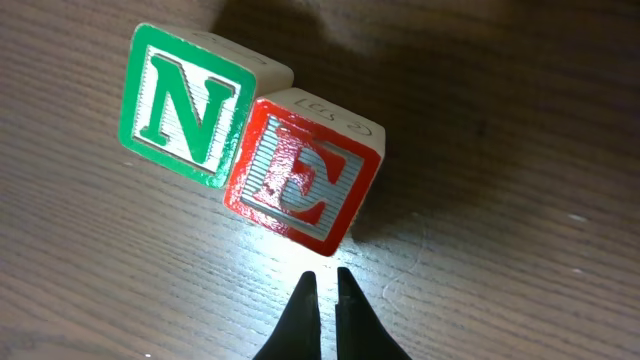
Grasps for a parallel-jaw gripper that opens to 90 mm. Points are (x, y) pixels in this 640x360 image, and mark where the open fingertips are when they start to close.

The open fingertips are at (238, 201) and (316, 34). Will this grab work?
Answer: Yes

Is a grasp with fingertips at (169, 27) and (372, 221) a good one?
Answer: Yes

